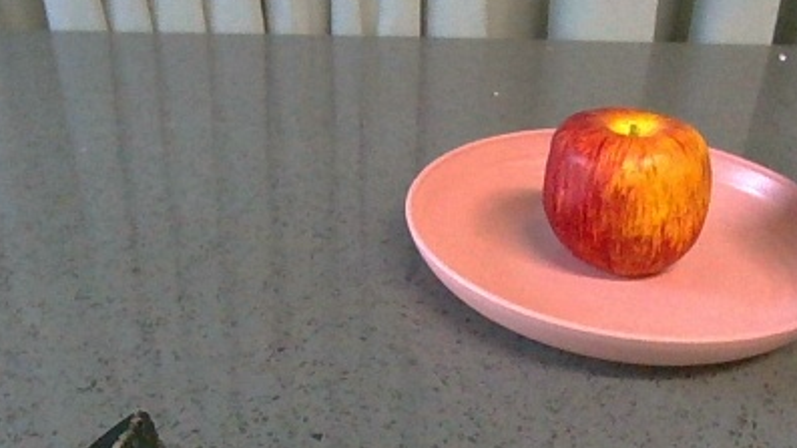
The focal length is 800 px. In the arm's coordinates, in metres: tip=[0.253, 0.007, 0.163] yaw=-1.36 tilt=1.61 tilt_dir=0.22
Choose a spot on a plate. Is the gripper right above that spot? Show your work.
Plate: pixel (769, 268)
Where the gripper would land: below the image
Offset right in the image ≈ 0.153 m
Offset up in the image ≈ 0.230 m
Image right, in the arm's axes = (cos(yaw), sin(yaw)) = (cos(-1.36), sin(-1.36)) = (0.209, -0.978)
Image up, in the arm's axes = (-sin(yaw), cos(yaw)) = (0.978, 0.209)
Move = offset right × image right + offset up × image up = 0.153 × (0.209, -0.978) + 0.230 × (0.978, 0.209) = (0.257, -0.102) m
New position = tip + move = (0.253, 0.007) + (0.257, -0.102) = (0.510, -0.095) m
Distance to move = √(0.257² + (-0.102)²) = 0.277 m
Lined up (within 0.02 m)? 0.277 ≥ 0.02, so no
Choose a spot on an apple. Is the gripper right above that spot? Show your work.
Apple: pixel (627, 171)
Where the gripper would land: below the image
Offset right in the image ≈ 0.078 m
Offset up in the image ≈ 0.215 m
Image right, in the arm's axes = (cos(yaw), sin(yaw)) = (cos(-1.36), sin(-1.36)) = (0.209, -0.978)
Image up, in the arm's axes = (-sin(yaw), cos(yaw)) = (0.978, 0.209)
Move = offset right × image right + offset up × image up = 0.078 × (0.209, -0.978) + 0.215 × (0.978, 0.209) = (0.227, -0.031) m
New position = tip + move = (0.253, 0.007) + (0.227, -0.031) = (0.480, -0.024) m
Distance to move = √(0.227² + (-0.031)²) = 0.229 m
Lined up (within 0.02 m)? 0.229 ≥ 0.02, so no
